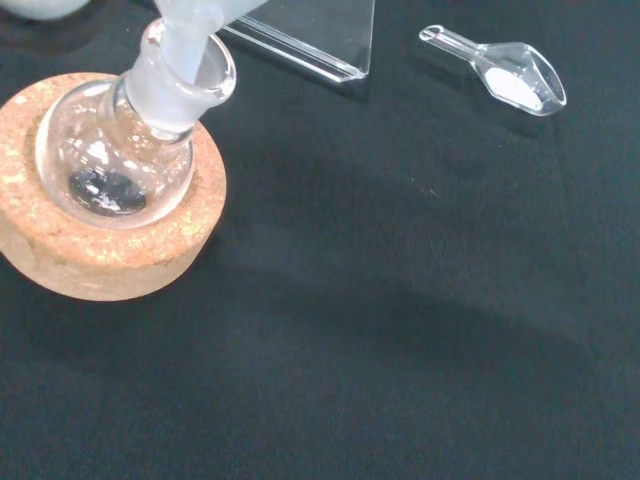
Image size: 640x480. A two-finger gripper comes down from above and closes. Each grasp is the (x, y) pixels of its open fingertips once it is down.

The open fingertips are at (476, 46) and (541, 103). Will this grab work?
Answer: No

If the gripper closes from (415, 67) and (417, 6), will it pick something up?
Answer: No

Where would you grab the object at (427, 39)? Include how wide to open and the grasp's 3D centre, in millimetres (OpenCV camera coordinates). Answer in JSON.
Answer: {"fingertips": [[487, 34], [492, 98]], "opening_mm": 59, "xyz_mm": [106, -111, 388]}

